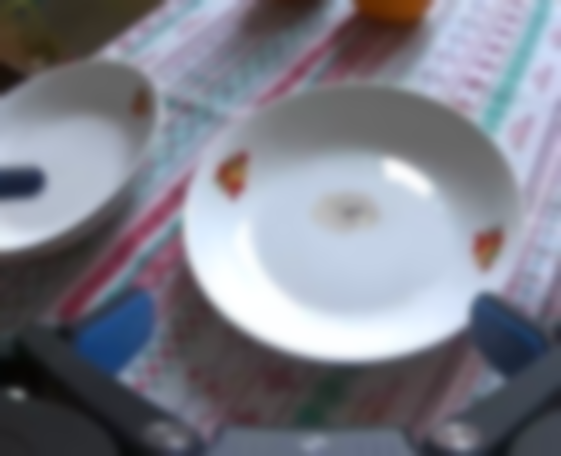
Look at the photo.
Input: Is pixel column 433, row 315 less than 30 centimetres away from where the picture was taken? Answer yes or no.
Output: Yes
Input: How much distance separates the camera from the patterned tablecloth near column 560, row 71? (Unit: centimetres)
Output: 33.6
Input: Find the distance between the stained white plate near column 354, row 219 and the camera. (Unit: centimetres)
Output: 28.4
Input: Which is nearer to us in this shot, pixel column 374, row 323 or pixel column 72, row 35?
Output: pixel column 374, row 323
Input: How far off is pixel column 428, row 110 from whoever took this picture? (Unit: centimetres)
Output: 28.8
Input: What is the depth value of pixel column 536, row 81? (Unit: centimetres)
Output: 33.4
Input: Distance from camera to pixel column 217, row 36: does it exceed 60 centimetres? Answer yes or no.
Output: No
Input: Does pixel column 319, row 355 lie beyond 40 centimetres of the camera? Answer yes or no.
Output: No
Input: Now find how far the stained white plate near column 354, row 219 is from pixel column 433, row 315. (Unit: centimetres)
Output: 8.1
